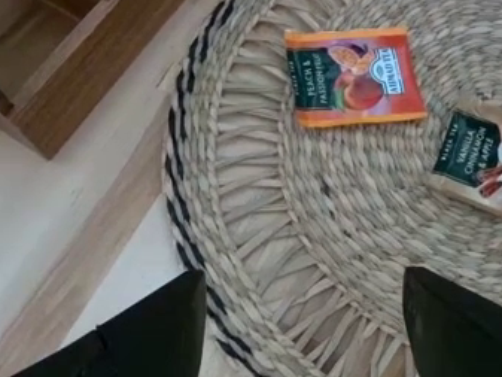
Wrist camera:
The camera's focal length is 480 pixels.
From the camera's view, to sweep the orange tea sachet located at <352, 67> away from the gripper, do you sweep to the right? Yes
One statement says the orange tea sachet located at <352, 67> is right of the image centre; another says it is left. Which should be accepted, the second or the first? The first
